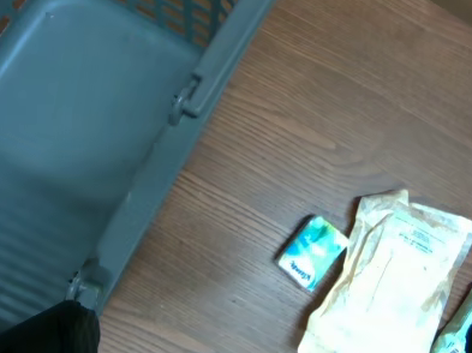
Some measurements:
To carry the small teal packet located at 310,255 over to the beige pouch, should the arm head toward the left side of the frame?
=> no
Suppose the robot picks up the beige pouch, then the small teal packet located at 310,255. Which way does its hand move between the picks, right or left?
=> left
